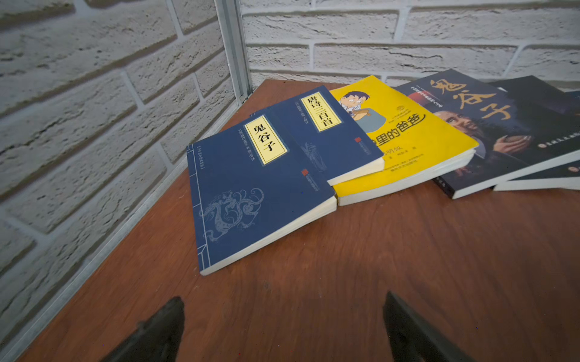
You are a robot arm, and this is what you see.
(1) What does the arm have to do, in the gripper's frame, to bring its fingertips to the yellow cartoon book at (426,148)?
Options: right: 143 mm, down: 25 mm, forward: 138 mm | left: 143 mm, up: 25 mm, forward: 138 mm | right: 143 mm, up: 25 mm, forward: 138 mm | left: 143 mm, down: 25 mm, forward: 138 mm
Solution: right: 143 mm, up: 25 mm, forward: 138 mm
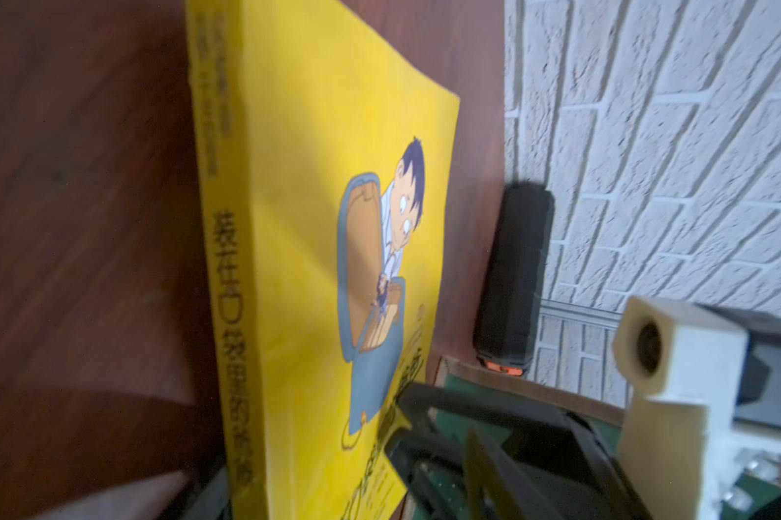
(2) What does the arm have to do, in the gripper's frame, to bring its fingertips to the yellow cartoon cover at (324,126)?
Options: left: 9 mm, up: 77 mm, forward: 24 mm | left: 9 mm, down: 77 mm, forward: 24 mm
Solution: left: 9 mm, up: 77 mm, forward: 24 mm
